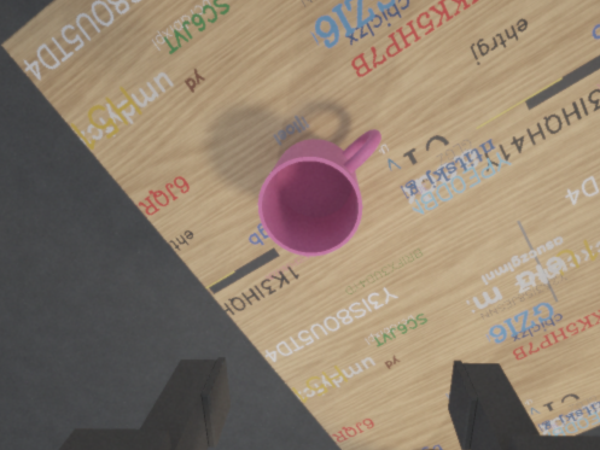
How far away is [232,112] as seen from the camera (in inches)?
14.60

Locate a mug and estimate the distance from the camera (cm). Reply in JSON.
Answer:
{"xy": [315, 194], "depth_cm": 38.7}

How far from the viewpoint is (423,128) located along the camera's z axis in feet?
1.181

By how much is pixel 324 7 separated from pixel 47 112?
3.174ft

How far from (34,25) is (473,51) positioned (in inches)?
15.05

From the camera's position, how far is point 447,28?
12.97 inches

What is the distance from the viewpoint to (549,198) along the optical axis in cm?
37.2

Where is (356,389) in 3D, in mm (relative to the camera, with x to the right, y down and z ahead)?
(71, 202, 473)

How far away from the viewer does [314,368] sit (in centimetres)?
46.6

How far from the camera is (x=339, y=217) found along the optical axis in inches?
14.38

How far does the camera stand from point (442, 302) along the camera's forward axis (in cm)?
42.2

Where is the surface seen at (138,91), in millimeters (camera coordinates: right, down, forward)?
(-145, -122, 372)

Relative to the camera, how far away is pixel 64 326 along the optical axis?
1.274 metres

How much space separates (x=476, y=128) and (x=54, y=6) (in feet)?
1.262

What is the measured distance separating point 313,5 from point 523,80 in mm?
198
